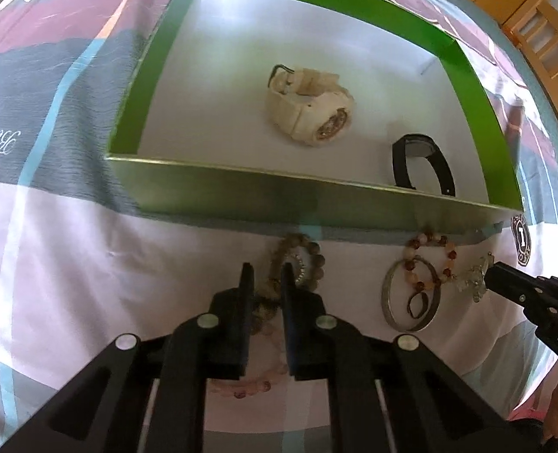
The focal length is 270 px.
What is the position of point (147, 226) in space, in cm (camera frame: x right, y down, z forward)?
(-7.7, 0.1, 14.3)

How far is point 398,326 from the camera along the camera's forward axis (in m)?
0.173

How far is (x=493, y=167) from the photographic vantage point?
177mm

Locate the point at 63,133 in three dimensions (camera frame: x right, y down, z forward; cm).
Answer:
(-15.3, -6.2, 13.5)

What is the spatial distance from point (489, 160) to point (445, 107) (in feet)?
0.280

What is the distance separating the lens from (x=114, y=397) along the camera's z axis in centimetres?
4.7

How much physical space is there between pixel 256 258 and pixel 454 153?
0.734 ft

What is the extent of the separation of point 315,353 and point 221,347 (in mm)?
29

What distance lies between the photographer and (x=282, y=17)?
7.69 inches

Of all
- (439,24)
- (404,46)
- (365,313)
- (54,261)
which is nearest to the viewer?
(54,261)

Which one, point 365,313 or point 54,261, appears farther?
point 365,313

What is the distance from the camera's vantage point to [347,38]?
217 mm

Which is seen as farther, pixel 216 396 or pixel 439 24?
pixel 439 24

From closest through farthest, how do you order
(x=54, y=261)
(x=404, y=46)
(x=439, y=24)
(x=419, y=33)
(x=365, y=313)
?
(x=54, y=261) → (x=365, y=313) → (x=419, y=33) → (x=404, y=46) → (x=439, y=24)

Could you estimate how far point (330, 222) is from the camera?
0.161 m

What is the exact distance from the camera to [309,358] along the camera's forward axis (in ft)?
0.239

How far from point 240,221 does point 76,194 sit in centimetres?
10.8

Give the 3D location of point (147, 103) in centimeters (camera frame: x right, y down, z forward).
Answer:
(-6.8, -6.3, 11.6)

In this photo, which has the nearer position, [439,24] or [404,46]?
[404,46]

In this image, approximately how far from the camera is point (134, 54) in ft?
0.531

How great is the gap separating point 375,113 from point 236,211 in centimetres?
16.1

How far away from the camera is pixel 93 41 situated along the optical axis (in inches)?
6.11

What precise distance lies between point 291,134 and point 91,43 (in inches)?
8.18
